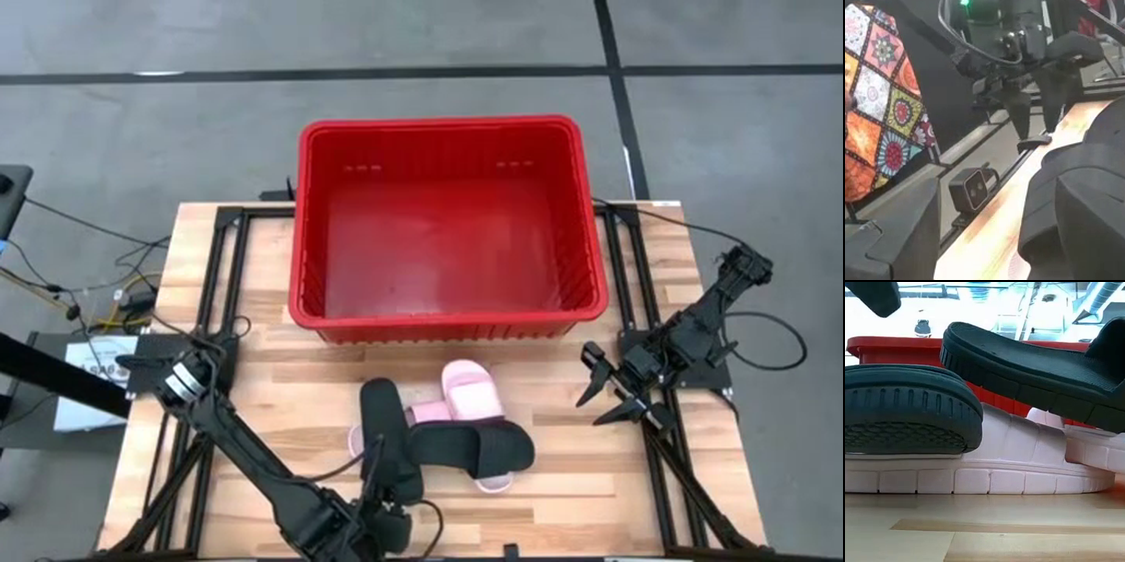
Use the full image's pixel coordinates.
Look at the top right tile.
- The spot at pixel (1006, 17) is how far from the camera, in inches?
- About 18.4 inches.
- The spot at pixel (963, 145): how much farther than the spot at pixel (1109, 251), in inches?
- About 126.9 inches.
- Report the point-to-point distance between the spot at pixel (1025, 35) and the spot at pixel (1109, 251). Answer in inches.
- About 15.9 inches.
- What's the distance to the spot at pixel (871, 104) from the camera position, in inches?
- About 96.4 inches.
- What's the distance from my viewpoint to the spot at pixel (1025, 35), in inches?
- About 17.7 inches.
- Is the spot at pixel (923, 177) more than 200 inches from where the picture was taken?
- No.
